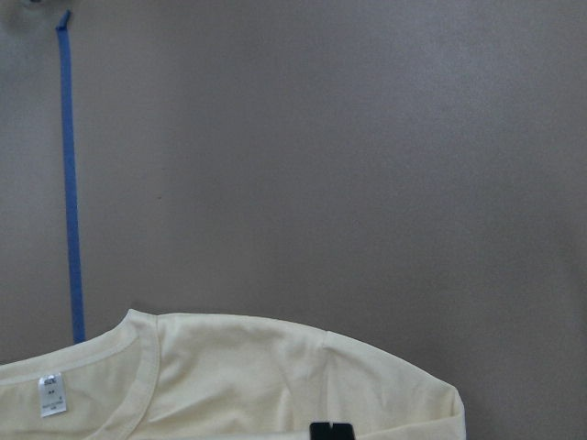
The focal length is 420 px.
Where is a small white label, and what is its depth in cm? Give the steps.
Location: (51, 390)
Edge pixels: (50, 374), (53, 414)
Size in pixels = √((53 − 50)² + (414 − 374)²) = 40 px
Physical size ≈ 2.7 cm
Depth = focal length × physical size ÷ size in pixels = 420 × 2.7 ÷ 40 = 28.4 cm
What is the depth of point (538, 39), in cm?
25.3
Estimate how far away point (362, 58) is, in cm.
27.9
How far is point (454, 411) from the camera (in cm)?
23.3
